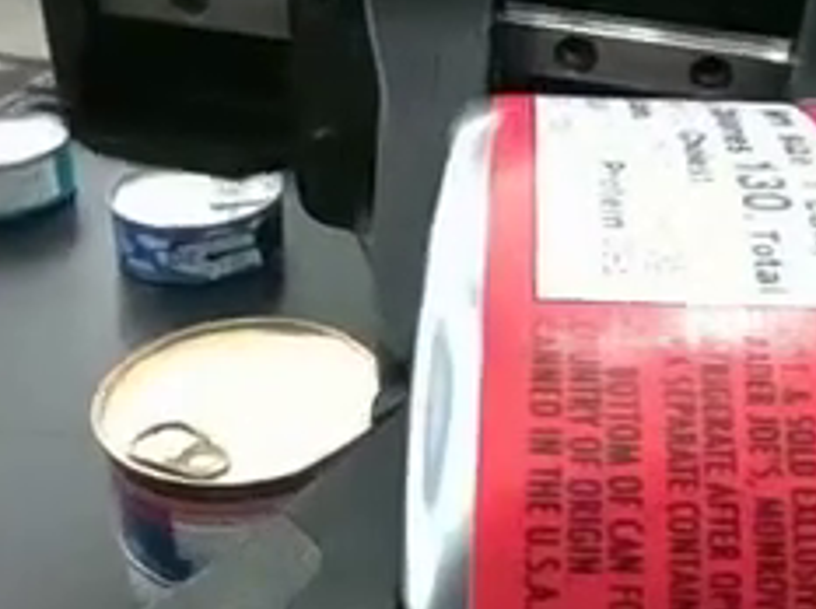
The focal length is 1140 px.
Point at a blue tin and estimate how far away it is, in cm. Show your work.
Location: (194, 222)
Edges: (113, 227), (281, 227)
Apparent span = 281 - 113 = 168 px
Real span ≈ 8.0 cm
Depth = focal length * real span / apparent span = 1140 * 8.0 / 168 = 54.3 cm
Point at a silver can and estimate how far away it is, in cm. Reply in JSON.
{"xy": [709, 561], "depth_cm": 6.0}
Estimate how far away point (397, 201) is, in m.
0.127
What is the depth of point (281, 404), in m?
0.340
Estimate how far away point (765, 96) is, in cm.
16.4
